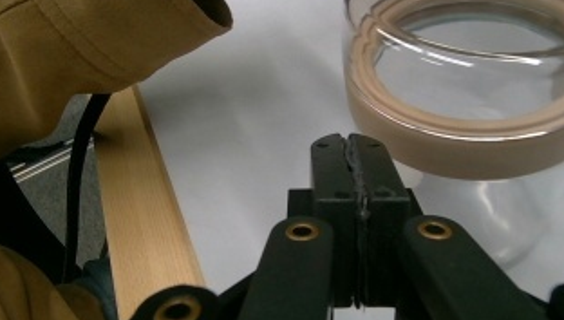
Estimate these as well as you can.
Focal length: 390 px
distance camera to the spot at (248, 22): 318mm
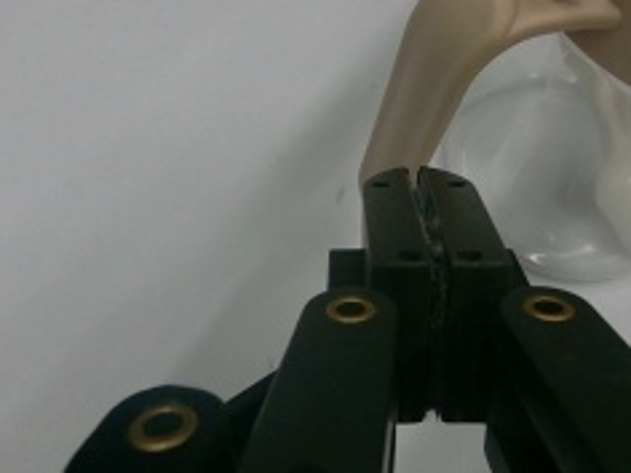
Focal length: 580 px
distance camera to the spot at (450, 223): 93mm
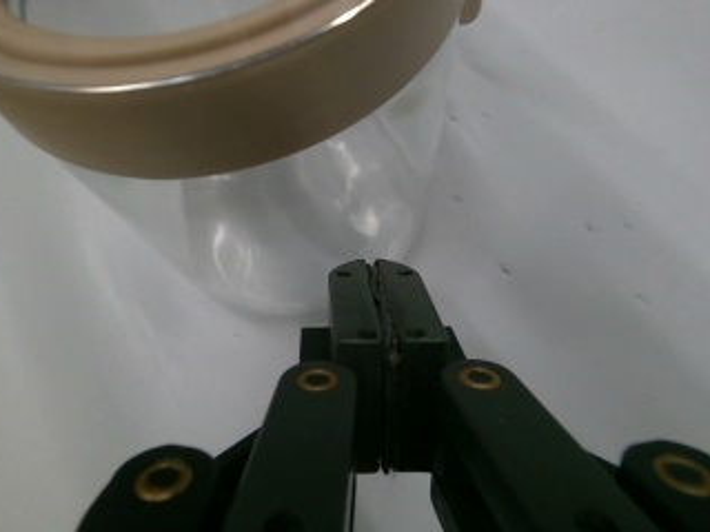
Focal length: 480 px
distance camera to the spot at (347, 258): 134mm
